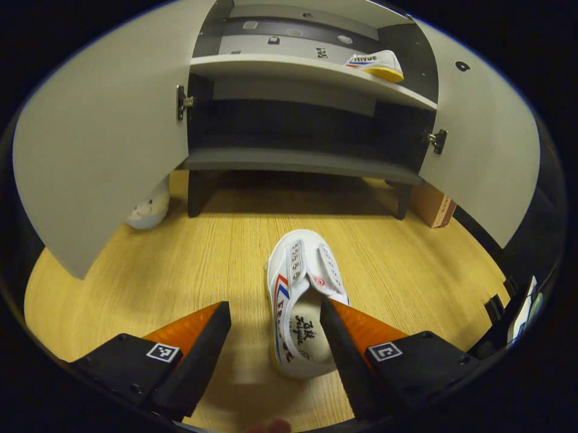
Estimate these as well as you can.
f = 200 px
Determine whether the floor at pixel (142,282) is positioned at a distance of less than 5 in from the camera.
no
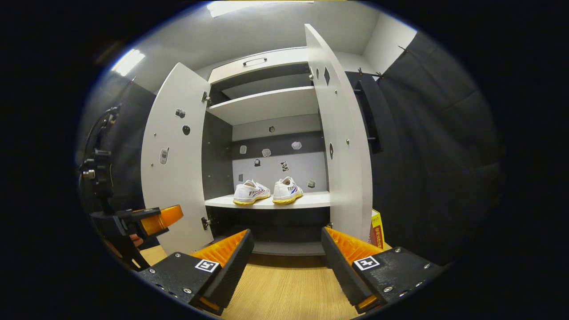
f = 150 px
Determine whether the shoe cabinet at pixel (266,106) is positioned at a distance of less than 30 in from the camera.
yes
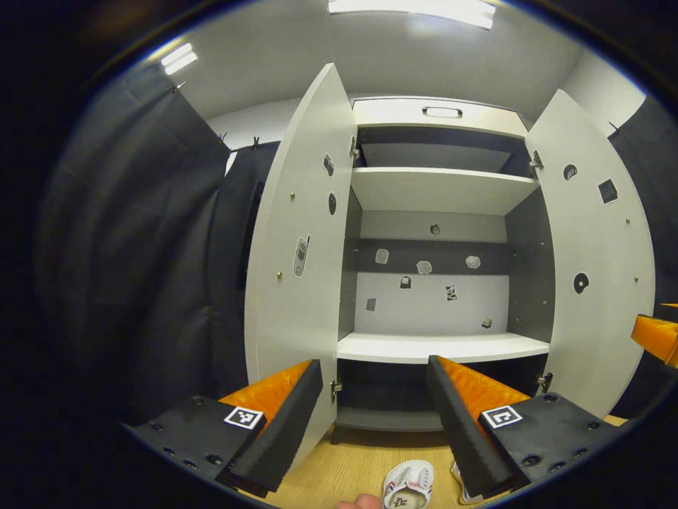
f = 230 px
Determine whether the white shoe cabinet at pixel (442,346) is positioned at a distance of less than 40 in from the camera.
yes
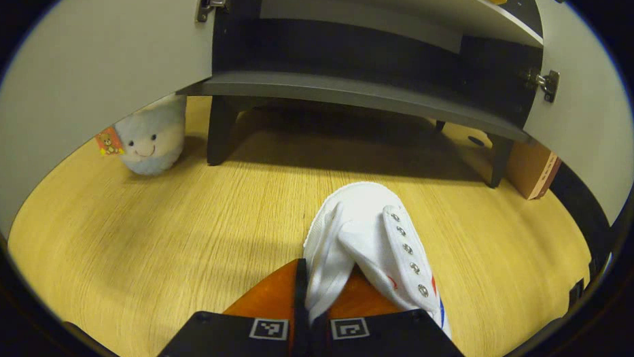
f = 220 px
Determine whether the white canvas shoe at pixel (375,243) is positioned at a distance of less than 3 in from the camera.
no
